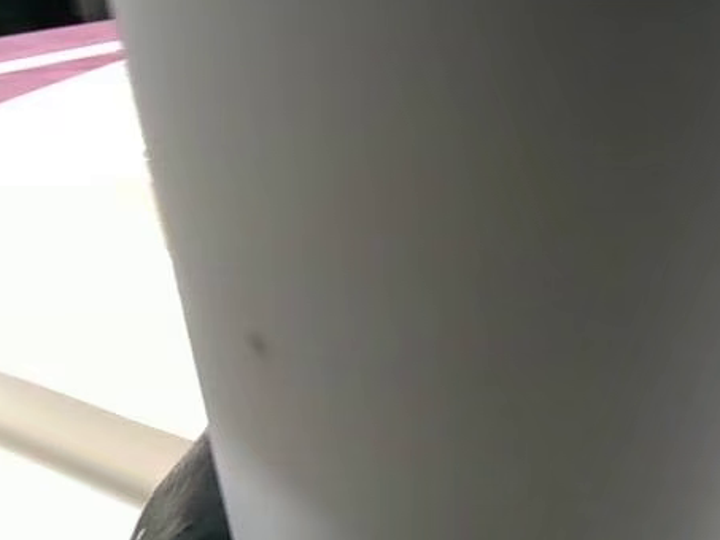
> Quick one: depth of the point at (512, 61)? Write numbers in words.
Thirty-nine millimetres
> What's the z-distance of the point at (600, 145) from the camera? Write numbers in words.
Forty millimetres
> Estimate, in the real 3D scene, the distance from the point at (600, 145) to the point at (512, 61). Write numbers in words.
Seven millimetres
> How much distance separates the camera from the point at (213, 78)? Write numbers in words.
Forty-five millimetres
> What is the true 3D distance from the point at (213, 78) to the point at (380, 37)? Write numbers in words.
Twelve millimetres
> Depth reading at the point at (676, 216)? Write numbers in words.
Forty-one millimetres
